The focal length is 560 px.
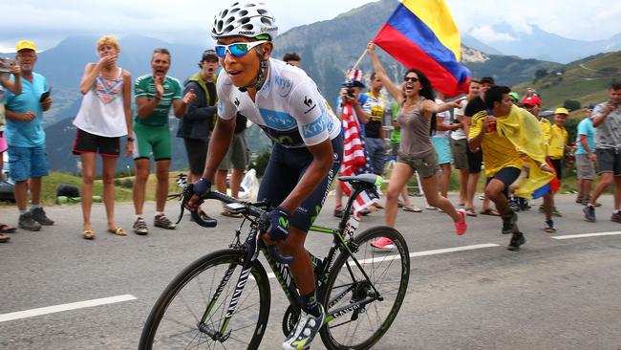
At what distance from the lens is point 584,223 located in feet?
31.0

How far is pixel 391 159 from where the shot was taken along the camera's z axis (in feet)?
35.8

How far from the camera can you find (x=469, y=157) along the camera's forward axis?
9930mm

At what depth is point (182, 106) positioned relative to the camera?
7.25 meters

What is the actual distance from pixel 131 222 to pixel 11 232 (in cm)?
152

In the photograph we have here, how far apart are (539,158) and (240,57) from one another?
602cm

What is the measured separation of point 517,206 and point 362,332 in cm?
768

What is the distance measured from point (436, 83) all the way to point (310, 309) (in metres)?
7.36

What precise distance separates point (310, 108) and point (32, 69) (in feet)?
16.3

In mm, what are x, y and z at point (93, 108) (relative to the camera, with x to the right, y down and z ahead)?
(-2490, -761, 6441)

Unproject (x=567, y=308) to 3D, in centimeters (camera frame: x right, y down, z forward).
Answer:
(222, 115, 484)

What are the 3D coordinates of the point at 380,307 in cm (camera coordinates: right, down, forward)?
(50, 94, 401)

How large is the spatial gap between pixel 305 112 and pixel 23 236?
4.66m

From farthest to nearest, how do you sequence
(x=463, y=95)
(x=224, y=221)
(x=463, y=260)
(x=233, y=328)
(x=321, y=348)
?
1. (x=463, y=95)
2. (x=224, y=221)
3. (x=463, y=260)
4. (x=321, y=348)
5. (x=233, y=328)

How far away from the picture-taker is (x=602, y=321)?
14.8 feet

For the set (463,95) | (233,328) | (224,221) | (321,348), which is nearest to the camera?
(233,328)

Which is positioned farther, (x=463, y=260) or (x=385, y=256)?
(x=463, y=260)

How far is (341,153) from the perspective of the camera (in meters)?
3.56

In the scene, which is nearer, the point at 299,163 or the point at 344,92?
the point at 299,163

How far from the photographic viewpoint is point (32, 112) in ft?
21.7

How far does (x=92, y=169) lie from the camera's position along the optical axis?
21.2 feet

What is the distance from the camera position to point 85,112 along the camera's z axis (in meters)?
6.41

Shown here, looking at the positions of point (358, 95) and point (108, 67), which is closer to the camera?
point (108, 67)
